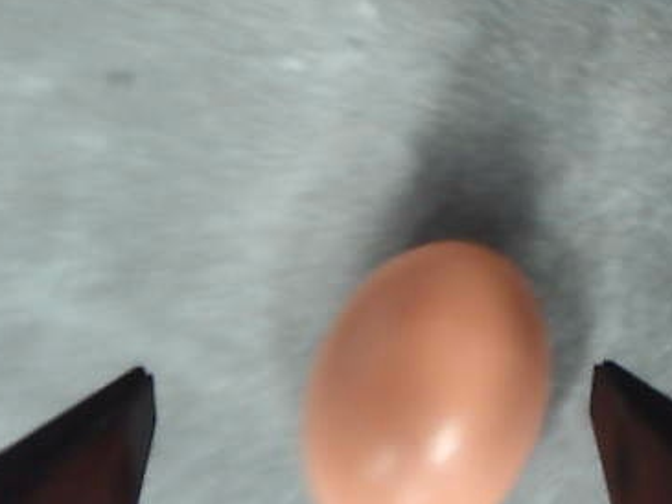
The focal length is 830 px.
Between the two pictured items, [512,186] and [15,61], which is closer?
[512,186]

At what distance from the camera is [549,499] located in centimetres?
17.2

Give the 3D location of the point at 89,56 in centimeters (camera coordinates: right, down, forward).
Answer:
(-6.0, -4.8, 20.2)

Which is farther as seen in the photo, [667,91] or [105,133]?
[105,133]

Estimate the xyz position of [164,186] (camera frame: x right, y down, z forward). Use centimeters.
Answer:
(-4.0, -1.5, 19.6)

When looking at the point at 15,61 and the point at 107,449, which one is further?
the point at 15,61

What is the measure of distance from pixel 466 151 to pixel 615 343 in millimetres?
51

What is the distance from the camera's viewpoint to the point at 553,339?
173mm

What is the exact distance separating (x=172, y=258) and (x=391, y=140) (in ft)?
0.189

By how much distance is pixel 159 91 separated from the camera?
7.76 inches

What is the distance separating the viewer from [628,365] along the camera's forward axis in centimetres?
16.9

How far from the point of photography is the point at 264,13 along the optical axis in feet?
0.630

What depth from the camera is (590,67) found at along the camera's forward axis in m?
0.174

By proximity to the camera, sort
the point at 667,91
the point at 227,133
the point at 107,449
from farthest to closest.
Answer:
the point at 227,133, the point at 667,91, the point at 107,449

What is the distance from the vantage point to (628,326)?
6.67 inches

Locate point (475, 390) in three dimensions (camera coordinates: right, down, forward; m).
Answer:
(0.024, 0.024, 0.142)

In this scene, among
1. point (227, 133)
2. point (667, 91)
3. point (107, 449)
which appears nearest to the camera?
point (107, 449)

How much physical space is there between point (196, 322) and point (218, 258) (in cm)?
1.5

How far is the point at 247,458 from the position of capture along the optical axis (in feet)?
0.614

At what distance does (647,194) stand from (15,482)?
0.131 m

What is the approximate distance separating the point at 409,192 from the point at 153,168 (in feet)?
0.201

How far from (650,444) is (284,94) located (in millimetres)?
119

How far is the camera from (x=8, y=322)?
8.01 inches
